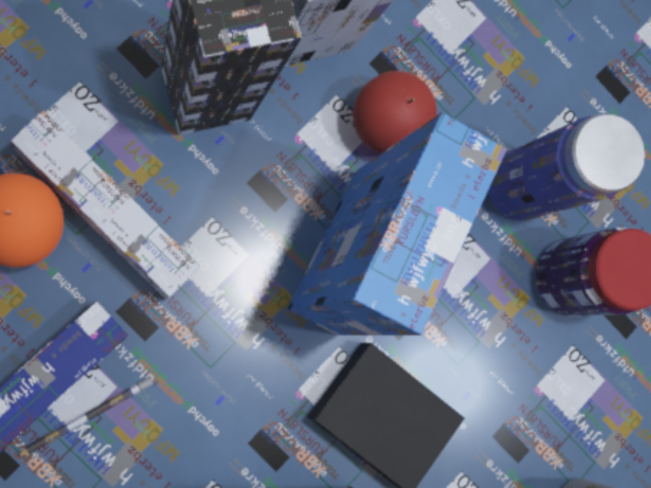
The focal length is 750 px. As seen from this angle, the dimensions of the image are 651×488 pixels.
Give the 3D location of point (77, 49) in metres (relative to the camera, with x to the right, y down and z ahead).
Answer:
(-0.237, -0.186, 0.709)

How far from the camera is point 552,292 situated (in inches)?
30.86

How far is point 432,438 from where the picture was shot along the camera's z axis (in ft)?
2.387

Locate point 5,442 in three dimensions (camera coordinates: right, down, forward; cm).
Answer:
(-27.7, 17.2, 61.3)

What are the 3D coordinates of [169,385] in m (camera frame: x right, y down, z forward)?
(-0.148, 0.134, 0.694)

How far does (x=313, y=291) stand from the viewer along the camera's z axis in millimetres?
669

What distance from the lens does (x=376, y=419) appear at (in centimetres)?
71.4

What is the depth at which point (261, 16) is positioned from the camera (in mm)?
543

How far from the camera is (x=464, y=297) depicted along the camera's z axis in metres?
0.788

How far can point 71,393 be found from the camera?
0.668 meters

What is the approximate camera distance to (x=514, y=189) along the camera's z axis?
75.7cm

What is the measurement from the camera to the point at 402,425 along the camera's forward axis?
721mm
